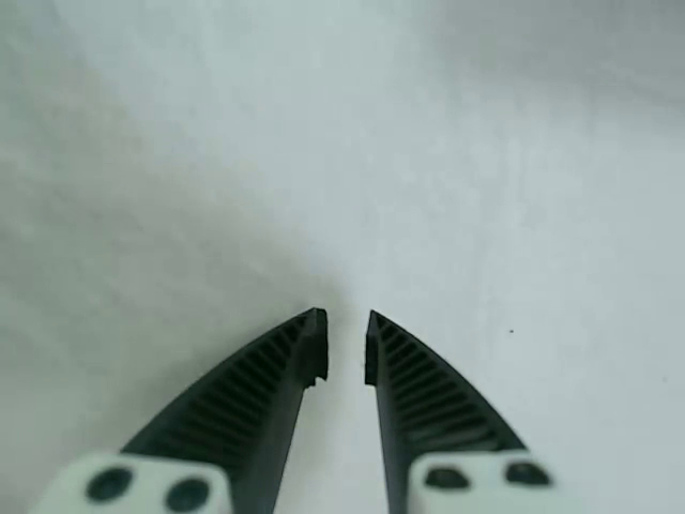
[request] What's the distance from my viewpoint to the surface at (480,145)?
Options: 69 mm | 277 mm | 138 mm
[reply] 138 mm
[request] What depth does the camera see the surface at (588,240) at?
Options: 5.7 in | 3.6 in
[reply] 5.7 in
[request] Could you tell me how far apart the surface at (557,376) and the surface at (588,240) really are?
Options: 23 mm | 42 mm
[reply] 42 mm
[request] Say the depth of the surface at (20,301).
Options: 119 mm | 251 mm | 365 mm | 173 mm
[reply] 119 mm
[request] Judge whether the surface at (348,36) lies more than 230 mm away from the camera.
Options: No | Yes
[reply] No
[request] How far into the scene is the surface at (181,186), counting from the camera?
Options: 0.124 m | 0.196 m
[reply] 0.124 m
